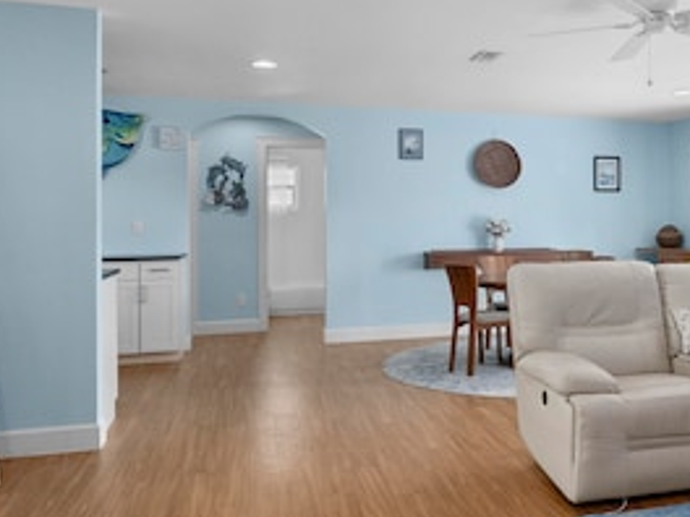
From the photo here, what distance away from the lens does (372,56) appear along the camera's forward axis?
502cm

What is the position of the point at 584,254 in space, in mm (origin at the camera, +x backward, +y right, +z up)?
(-7260, 2522, 37)

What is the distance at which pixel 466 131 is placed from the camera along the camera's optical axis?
7479mm

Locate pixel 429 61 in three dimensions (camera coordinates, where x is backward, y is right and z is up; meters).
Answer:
(-5.10, 0.63, 1.40)

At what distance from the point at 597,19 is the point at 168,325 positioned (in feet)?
15.2

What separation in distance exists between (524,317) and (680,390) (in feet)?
2.85

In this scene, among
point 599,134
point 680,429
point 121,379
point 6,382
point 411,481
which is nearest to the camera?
point 680,429

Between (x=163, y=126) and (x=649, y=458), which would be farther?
(x=163, y=126)

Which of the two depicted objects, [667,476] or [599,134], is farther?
[599,134]

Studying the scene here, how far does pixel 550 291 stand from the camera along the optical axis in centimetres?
353

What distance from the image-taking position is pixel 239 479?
3755 millimetres

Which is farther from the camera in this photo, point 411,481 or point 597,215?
point 597,215

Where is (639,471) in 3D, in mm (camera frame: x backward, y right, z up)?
(-2879, 1240, -905)

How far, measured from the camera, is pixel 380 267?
749 cm

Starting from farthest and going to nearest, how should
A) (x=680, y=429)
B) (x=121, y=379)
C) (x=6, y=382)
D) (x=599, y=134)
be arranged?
(x=599, y=134)
(x=121, y=379)
(x=6, y=382)
(x=680, y=429)

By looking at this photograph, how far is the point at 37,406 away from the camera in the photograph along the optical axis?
436 centimetres

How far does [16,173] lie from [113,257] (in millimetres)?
2790

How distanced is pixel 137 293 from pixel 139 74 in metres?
1.90

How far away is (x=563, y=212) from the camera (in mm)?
7664

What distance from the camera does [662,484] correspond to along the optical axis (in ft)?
9.50

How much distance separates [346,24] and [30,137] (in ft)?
5.66

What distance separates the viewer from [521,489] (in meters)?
3.26

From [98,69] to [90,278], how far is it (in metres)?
1.11
